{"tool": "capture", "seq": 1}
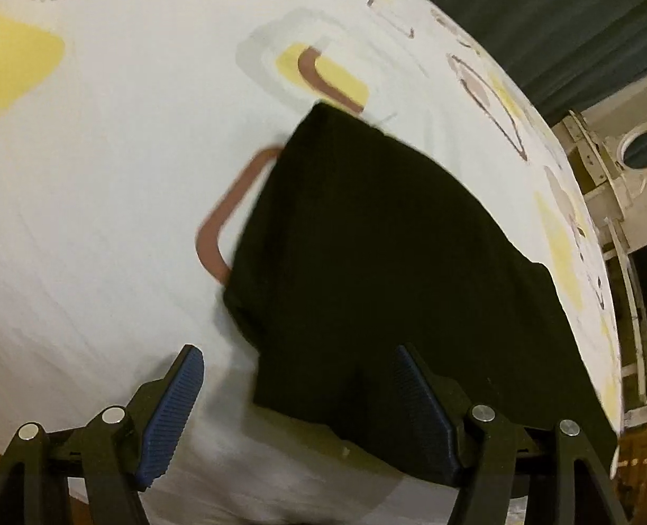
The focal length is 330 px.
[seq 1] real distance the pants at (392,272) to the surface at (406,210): 4 cm
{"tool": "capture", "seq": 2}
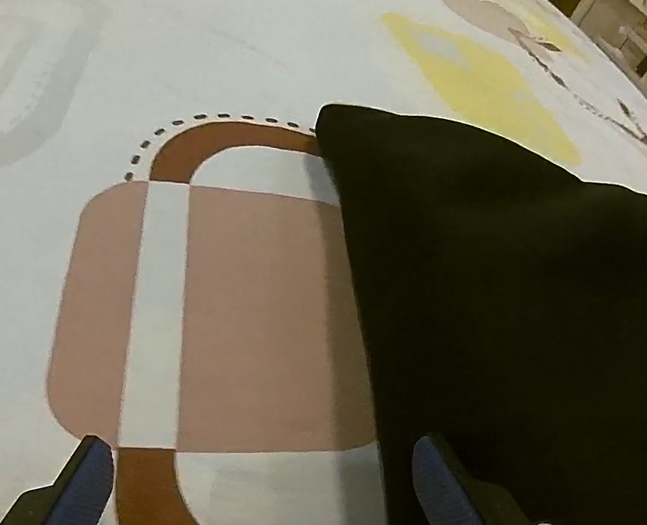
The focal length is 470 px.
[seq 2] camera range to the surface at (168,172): 21 cm
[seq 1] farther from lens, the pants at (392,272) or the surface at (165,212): the pants at (392,272)
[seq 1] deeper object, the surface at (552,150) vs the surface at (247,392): the surface at (552,150)
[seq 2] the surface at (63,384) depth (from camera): 13 cm
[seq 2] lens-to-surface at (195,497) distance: 13 cm
